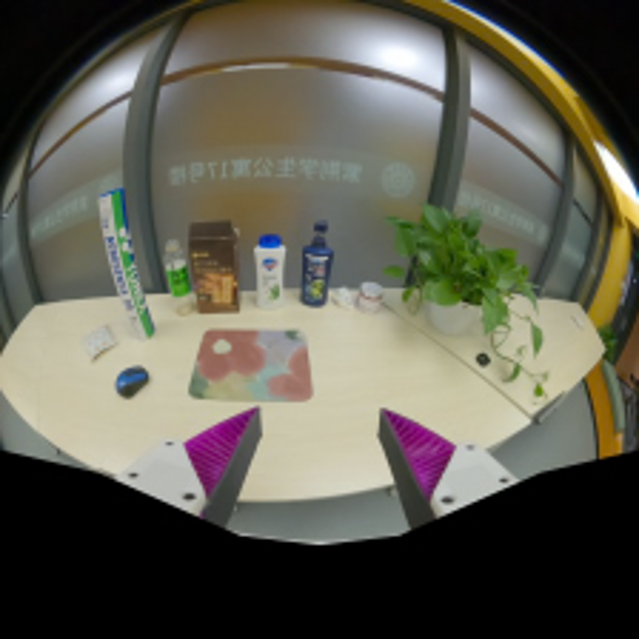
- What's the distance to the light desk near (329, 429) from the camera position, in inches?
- The camera is 16.9 inches from the light desk near (329, 429).
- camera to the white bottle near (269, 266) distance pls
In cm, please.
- Somewhere near 61.0 centimeters.
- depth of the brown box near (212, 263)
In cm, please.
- About 55.8 centimeters from the camera.
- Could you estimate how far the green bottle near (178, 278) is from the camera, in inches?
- I'd estimate 22.1 inches.
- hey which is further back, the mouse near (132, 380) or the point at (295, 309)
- The more distant is the point at (295, 309).
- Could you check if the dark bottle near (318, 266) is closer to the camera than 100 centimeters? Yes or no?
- Yes.
